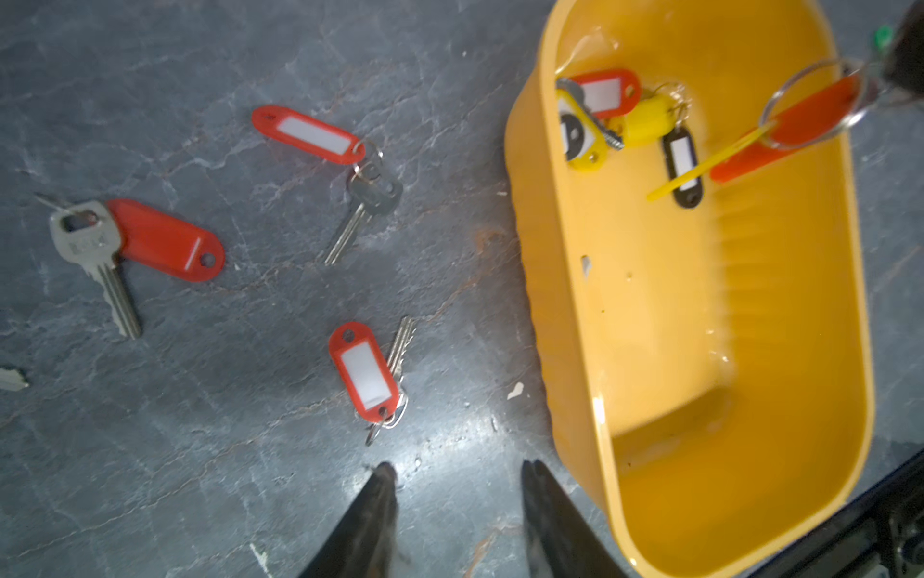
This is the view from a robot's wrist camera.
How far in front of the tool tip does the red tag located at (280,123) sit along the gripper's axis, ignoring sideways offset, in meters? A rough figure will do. About 0.10 m.
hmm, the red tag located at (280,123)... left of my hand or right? I'd say left.
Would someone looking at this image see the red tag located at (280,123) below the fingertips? No.
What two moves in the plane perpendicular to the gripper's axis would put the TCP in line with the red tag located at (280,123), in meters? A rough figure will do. You'd move 0.08 m left and 0.09 m up.
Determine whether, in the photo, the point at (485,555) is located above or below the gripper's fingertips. In the photo, the point at (485,555) is below the gripper's fingertips.
